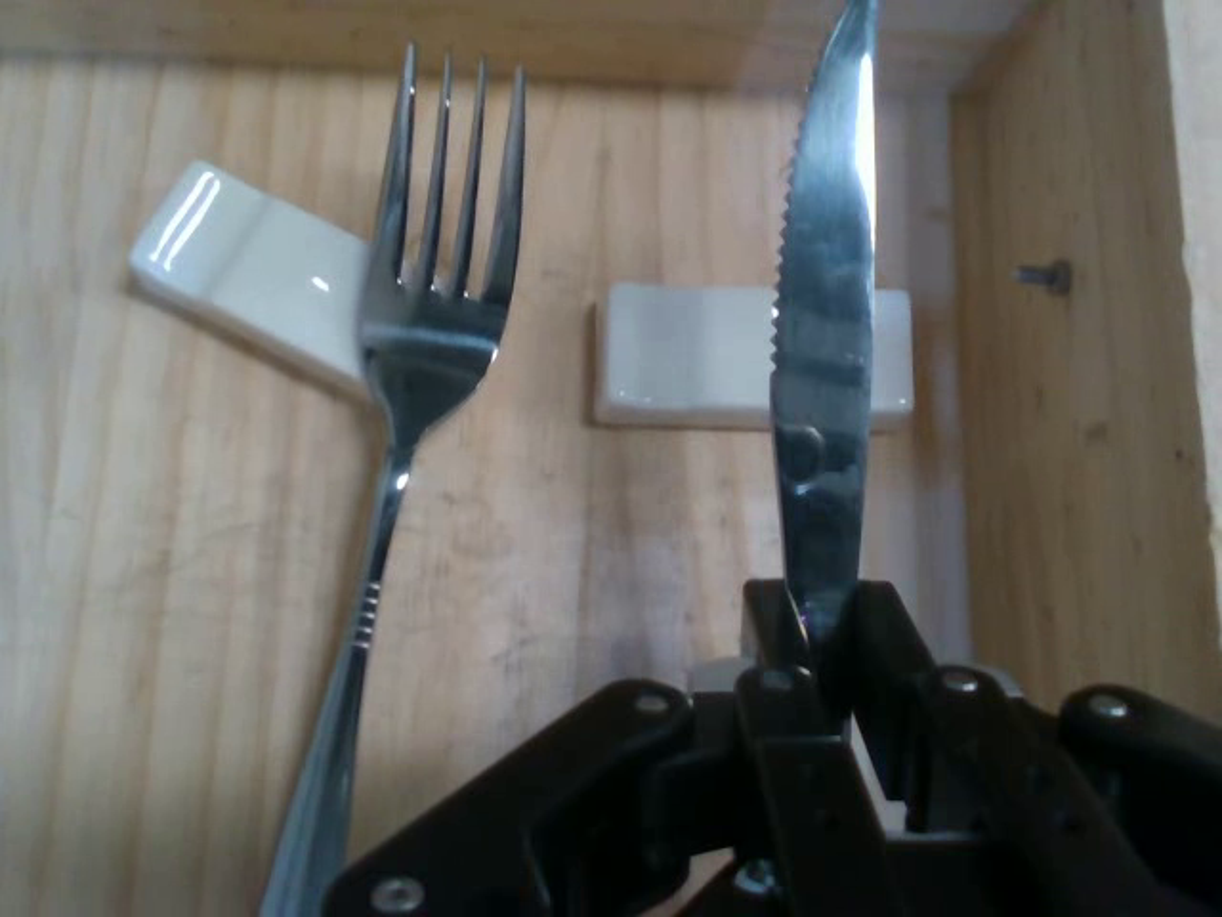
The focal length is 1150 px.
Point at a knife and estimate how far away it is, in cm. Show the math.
Pixel: (825, 363)
Endpoints: (774, 342), (871, 346)
Span in the image = √((871 − 774)² + (346 − 342)²) = 97 px
True span ≈ 1.4 cm
Depth = focal length × true span ÷ span in the image = 1150 × 1.4 ÷ 97 = 16.6 cm
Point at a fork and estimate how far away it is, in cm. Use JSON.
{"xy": [424, 383], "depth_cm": 26.2}
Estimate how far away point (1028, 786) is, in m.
0.110
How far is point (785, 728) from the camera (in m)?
0.126
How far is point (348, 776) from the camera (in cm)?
25.6
